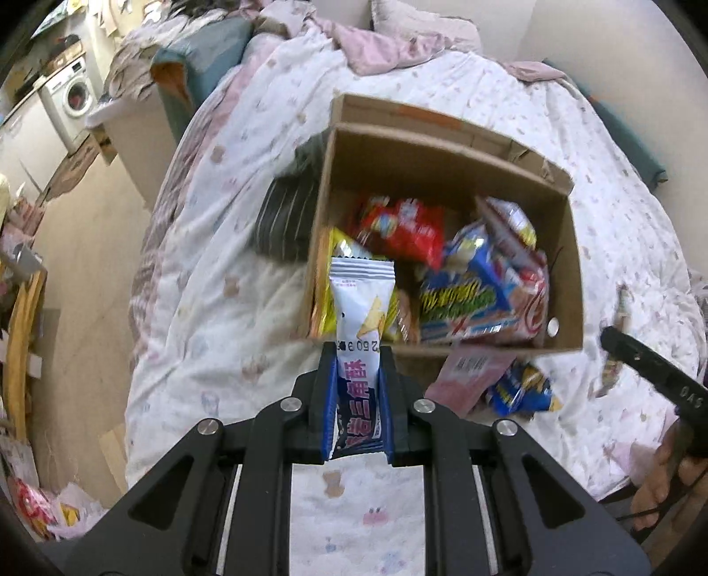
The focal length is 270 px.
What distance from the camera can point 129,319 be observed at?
31.1 cm

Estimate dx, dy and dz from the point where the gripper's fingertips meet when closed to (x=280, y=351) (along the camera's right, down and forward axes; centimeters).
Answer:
(-7.2, 2.8, 11.9)

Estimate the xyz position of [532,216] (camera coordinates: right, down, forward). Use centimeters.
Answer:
(23.7, -9.2, 30.4)

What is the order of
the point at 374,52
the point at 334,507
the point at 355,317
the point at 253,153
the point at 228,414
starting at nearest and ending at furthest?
the point at 355,317, the point at 334,507, the point at 228,414, the point at 253,153, the point at 374,52

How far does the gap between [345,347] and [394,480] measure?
0.194m

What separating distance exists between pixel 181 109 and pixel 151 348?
1.226ft

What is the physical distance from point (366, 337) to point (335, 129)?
0.194 meters

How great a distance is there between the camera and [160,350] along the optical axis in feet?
0.834

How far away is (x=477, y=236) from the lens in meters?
0.246

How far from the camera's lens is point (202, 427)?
0.062 meters

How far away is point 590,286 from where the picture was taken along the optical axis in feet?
1.086

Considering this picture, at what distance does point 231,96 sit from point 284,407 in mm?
453

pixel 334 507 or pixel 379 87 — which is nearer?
pixel 334 507

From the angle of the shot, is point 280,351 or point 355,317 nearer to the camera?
point 355,317

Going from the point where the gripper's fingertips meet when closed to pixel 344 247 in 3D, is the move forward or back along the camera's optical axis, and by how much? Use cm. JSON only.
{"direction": "forward", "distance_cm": 9.2}

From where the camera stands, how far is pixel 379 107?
34.5cm

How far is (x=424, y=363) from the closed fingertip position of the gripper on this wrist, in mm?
163

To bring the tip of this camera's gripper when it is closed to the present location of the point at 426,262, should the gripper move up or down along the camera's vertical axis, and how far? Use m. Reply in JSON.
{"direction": "up", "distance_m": 0.054}

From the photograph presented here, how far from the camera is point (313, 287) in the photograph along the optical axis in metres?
0.205

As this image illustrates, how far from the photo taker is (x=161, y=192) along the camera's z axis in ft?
1.110

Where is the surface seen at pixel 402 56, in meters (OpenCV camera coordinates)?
(0.139, -0.681, 0.591)

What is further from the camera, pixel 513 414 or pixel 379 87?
pixel 379 87

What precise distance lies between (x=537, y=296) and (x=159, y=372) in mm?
416

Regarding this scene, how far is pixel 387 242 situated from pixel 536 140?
0.586 m

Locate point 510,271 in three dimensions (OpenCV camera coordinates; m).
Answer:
(0.157, -0.014, 0.245)

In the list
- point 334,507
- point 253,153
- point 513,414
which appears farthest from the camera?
point 253,153

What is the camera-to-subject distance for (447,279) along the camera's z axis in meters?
0.257
